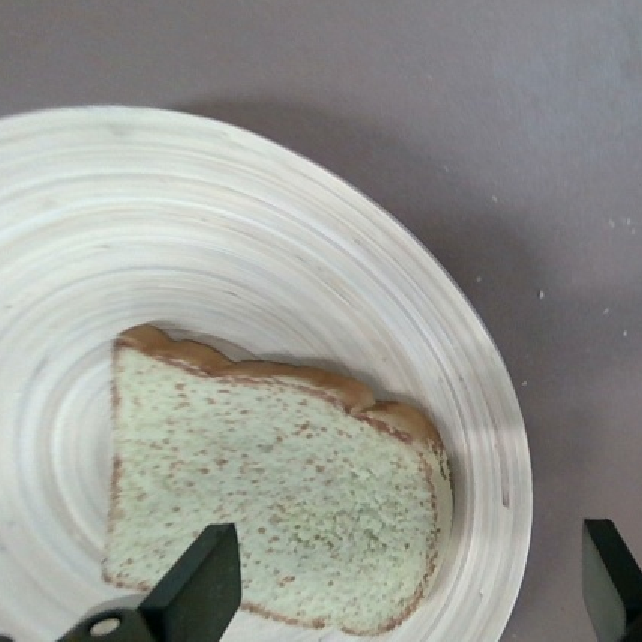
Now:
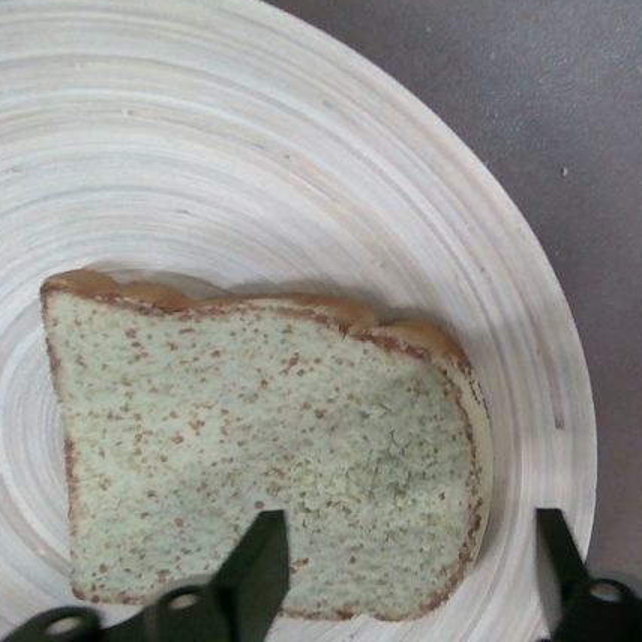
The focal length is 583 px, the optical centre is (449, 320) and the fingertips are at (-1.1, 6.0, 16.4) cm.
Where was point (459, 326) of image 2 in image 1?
[438, 414]
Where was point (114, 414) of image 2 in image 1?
[157, 445]
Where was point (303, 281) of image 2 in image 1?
[319, 359]
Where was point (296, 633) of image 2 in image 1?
[276, 631]
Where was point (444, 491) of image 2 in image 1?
[409, 542]
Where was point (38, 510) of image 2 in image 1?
[80, 506]
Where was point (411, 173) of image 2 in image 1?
[415, 300]
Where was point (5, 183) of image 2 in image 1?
[95, 254]
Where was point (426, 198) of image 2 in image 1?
[424, 320]
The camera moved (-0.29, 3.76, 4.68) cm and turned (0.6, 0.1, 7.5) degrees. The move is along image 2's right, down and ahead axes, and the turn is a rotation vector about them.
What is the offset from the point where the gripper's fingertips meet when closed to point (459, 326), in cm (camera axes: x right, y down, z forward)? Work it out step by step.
Same point in image 1: (438, 414)
Lens distortion: small
Without the rotation = (438, 414) rotated by (-0.6, -0.1, -7.5) degrees = (450, 421)
Shift in y = 421 − 326 = 95 px
Pixels from centre = 421 − 320 = 101 px
Depth = (focal length × move down − pixels from centre × move ahead) / shift = (583 × 3.76 − 101 × 4.68) / 95 = (2192.08 − 472.68) / 95 = 1719.4 / 95 = 18.1 cm
Right of the camera = (x − centre x) × depth / focal length = (459 − 449) × 18.1 / 583 = 0.3 cm
Down from the camera = (y − centre y) × depth / focal length = (326 − 320) × 18.1 / 583 = 0.2 cm
Offset = (right, down, depth) − fingertips = (0.3, 0.2, 18.1) − (-1.1, 6.0, 16.4) = (1.4, -5.8, 1.7) cm
Would closing now pinch that exact spot? no
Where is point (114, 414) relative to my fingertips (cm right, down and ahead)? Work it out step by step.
Same point in image 1: (157, 445)
Lens distortion: small
Without the rotation = (157, 445) rotated by (-0.6, -0.1, -7.5) degrees = (174, 489)
Shift in y = 489 − 414 = 75 px
Pixels from centre = 489 − 320 = 169 px
Depth = (focal length × move down − pixels from centre × move ahead) / shift = (583 × 3.76 − 169 × 4.68) / 75 = (2192.08 − 790.92) / 75 = 1401.16 / 75 = 18.7 cm
Right of the camera ≈ -10.9 cm
Down from the camera ≈ 3.1 cm
Offset = (right, down, depth) − fingertips = (-10.9, 3.1, 18.7) − (-1.1, 6.0, 16.4) = (-9.8, -2.9, 2.3) cm
Would closing now pinch that exact spot? no
